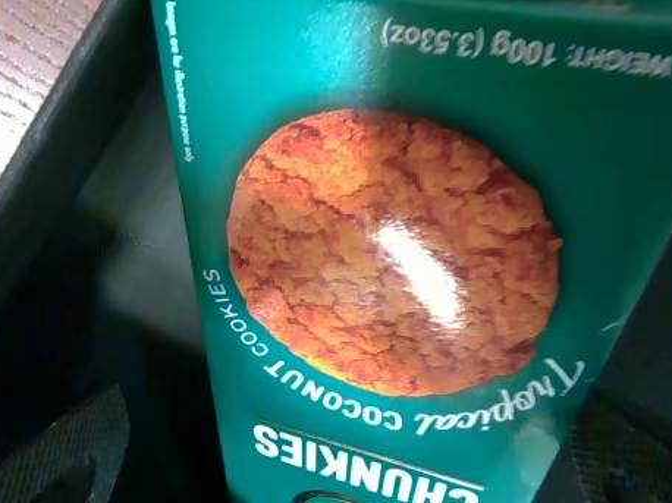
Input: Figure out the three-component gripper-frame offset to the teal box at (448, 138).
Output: right 16 millimetres, up 55 millimetres, back 2 millimetres
